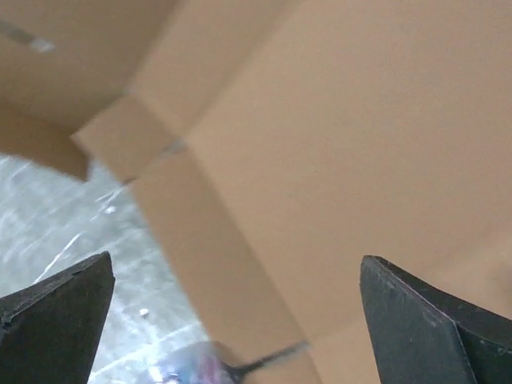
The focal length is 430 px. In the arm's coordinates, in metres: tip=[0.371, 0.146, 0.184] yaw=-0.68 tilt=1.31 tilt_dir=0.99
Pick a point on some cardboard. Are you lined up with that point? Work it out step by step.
Cardboard: at (413, 120)
Where the gripper would land if lowered vertically: (335, 333)
Offset right in the picture ≈ 0.069 m
Offset up in the picture ≈ 0.101 m
Picture right, in the arm's axes = (cos(yaw), sin(yaw)) = (cos(-0.68), sin(-0.68)) = (0.778, -0.629)
Picture up, in the arm's axes = (-sin(yaw), cos(yaw)) = (0.629, 0.778)
Move = offset right × picture right + offset up × picture up = 0.069 × (0.778, -0.629) + 0.101 × (0.629, 0.778) = (0.117, 0.035) m
Target = tip + move = (0.371, 0.146) + (0.117, 0.035) = (0.488, 0.181) m
Length of the move = √(0.117² + 0.035²) = 0.122 m
Lined up (within 0.02 m)? 0.122 ≥ 0.02, so no
